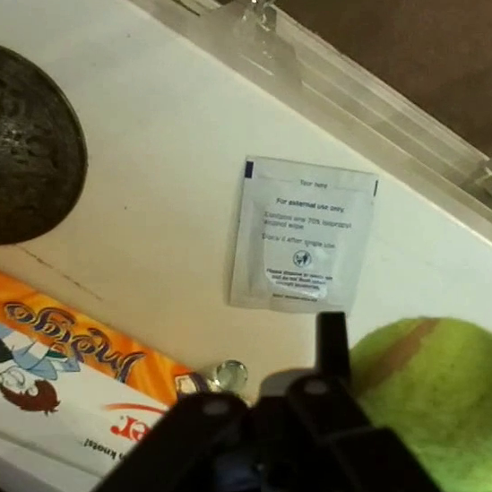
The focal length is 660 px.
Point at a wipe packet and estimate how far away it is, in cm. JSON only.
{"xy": [307, 202], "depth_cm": 31.5}
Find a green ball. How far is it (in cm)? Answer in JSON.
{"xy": [439, 379], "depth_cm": 15.1}
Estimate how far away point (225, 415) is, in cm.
11.6
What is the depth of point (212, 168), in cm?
30.8
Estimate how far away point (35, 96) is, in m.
0.28
